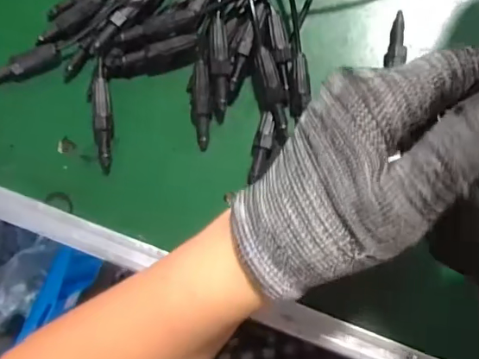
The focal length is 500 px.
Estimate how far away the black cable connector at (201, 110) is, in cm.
30.8
